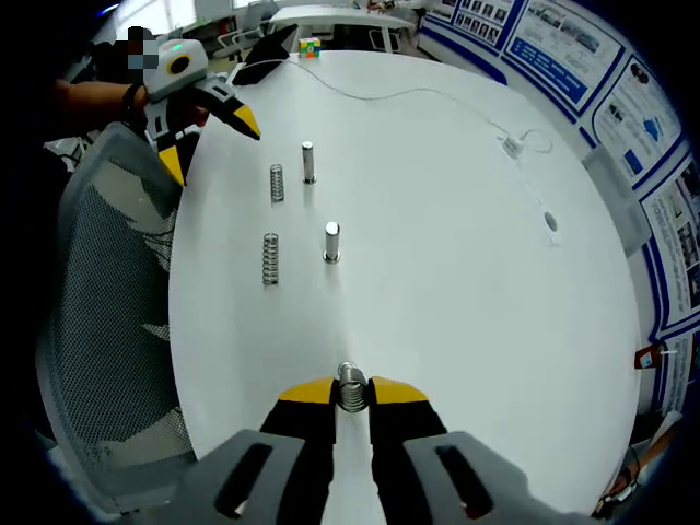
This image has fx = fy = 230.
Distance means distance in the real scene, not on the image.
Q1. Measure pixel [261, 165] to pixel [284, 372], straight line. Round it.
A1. Approximately 25 cm.

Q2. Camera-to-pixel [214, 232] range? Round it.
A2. Approximately 23 cm.

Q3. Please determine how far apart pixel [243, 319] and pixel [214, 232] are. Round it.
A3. Approximately 11 cm.

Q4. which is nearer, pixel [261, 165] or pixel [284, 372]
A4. Pixel [284, 372].

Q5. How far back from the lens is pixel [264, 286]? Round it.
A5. Approximately 22 cm.

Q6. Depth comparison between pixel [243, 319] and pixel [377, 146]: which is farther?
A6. Pixel [377, 146].

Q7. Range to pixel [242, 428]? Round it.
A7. Approximately 17 cm.

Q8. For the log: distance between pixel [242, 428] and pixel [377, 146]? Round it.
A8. Approximately 39 cm.

